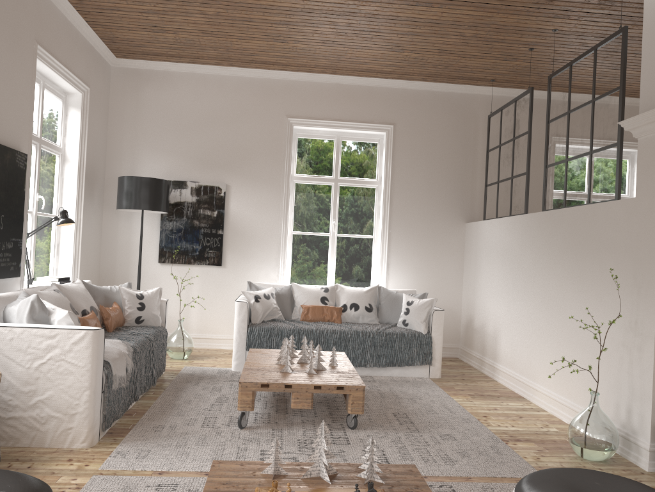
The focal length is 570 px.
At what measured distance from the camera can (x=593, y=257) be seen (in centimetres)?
381

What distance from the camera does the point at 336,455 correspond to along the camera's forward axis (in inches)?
122

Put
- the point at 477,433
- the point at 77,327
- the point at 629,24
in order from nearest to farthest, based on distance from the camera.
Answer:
the point at 77,327 → the point at 477,433 → the point at 629,24

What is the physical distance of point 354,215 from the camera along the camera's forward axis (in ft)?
21.6

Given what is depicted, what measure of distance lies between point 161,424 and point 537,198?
16.1ft

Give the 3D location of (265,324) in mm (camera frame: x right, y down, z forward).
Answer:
(-574, 721, 5220)

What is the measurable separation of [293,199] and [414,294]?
1.83 meters

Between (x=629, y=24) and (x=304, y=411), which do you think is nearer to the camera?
(x=304, y=411)

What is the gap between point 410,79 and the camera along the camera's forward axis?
632cm

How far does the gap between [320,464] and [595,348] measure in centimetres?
246

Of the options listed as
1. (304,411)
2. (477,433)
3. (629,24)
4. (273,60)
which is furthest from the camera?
(273,60)

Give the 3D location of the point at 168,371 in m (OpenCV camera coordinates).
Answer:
(-1.40, 1.10, 5.00)

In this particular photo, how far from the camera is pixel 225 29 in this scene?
517cm

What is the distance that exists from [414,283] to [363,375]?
159 centimetres

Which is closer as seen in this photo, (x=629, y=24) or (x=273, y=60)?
(x=629, y=24)

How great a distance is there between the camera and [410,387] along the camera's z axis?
484 cm

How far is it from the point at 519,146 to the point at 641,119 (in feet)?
7.10

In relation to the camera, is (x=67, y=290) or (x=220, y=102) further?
(x=220, y=102)

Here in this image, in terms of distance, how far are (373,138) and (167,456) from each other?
14.9ft

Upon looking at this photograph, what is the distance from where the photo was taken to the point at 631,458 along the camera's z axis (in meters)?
3.26

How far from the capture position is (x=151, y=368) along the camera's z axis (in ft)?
13.7

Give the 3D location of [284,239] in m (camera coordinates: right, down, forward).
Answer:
(-0.48, -0.08, 6.34)

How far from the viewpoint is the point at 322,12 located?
4693mm
